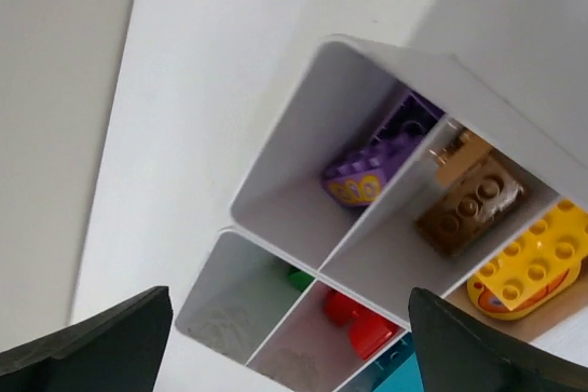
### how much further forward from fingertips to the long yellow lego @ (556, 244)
45 mm.

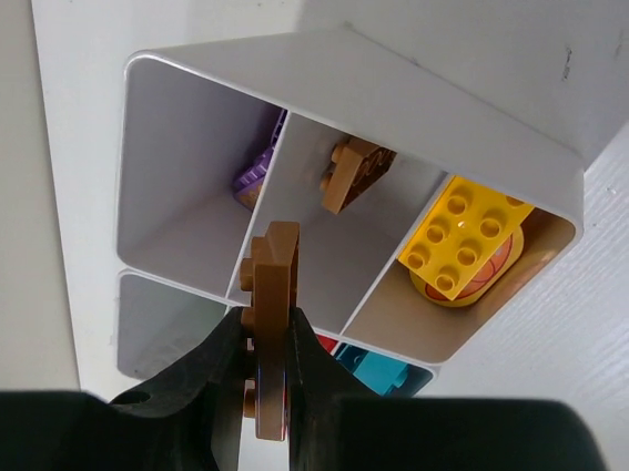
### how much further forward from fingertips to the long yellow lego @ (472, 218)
49 mm.

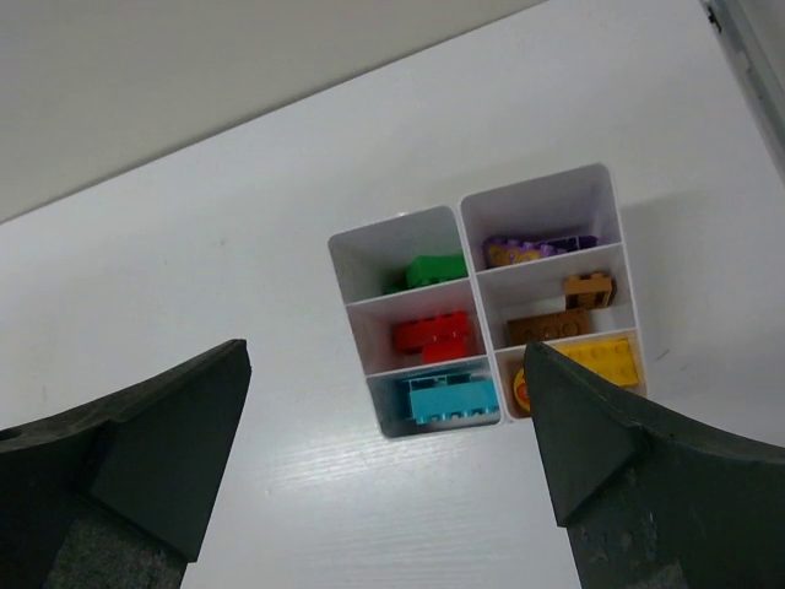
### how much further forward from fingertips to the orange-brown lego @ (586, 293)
139 mm.

